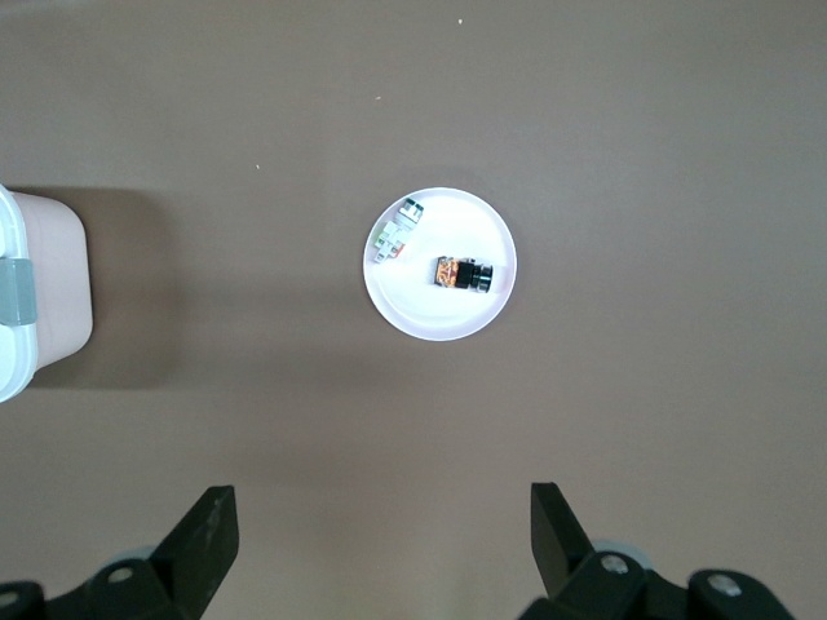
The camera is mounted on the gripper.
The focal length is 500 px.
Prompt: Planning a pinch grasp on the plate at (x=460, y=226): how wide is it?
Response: about 18.5 centimeters

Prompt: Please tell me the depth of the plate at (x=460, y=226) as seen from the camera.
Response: about 60.8 centimeters

